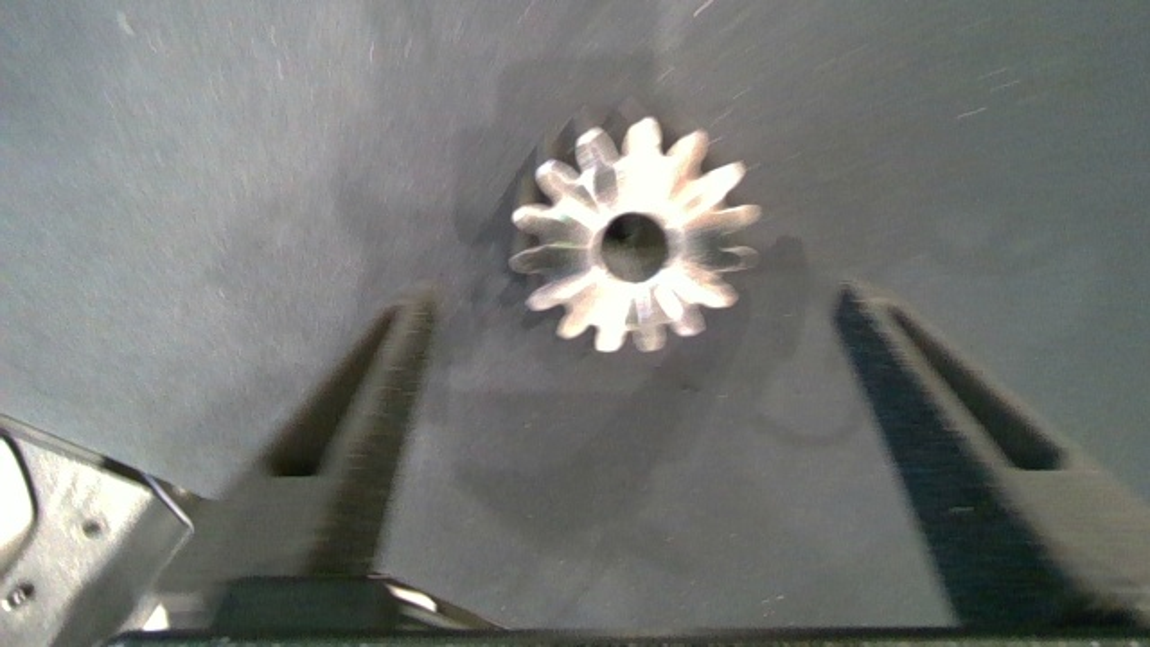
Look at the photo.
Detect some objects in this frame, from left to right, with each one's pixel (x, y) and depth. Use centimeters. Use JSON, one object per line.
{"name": "metal plate with holes", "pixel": [97, 540], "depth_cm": 24.9}
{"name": "silver metal gear", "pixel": [633, 241], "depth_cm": 12.9}

